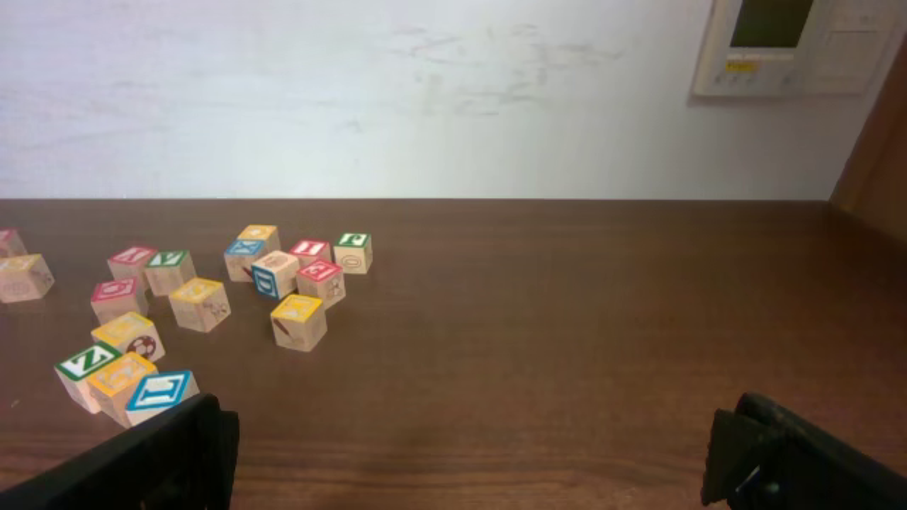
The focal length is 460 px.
In top-left-origin pixel coordinates, would checking whether the y of the red-faced cube near (118,298) exceeds the y of the blue-faced cube near (165,388) return true?
Answer:
no
Would rotating the camera to the right push the green-faced cube near (74,370) further from the centre of view?
Answer:
yes
If you convert top-origin pixel y to y-up coordinates using y' = height - y, which has the smaller y', the red-faced cube near (118,298) or the blue-faced cube near (165,388)?
Answer:
the blue-faced cube
